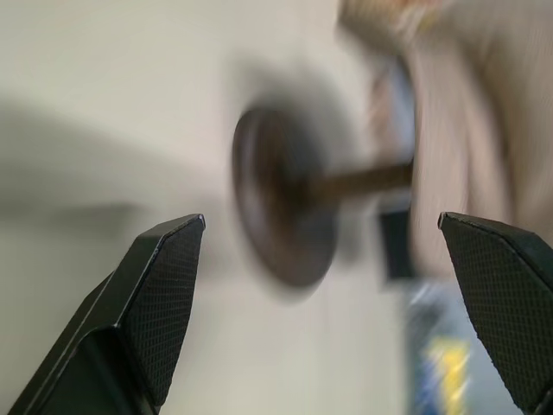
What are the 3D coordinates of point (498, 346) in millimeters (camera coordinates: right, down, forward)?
(51, 31, 76)

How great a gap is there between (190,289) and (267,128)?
6.97 inches

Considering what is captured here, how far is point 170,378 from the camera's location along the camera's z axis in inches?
2.93

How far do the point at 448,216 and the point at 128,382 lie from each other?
9.1cm

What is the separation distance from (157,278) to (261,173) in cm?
16.5

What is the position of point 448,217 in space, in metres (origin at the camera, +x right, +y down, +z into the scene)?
(0.052, 0.003, 0.099)

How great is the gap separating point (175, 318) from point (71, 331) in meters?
0.02

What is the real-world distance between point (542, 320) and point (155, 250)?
77 mm

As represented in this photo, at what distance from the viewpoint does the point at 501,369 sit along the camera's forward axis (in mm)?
75

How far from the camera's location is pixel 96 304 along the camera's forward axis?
61 mm

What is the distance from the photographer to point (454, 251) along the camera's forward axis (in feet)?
0.31

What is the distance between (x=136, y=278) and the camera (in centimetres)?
6.4

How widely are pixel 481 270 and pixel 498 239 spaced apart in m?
0.01

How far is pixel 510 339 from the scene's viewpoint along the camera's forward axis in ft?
0.24

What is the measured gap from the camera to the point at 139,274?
0.07 m

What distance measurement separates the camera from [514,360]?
7.1 cm

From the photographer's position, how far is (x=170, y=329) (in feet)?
0.24

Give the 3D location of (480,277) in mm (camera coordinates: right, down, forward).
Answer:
(51, 17, 83)
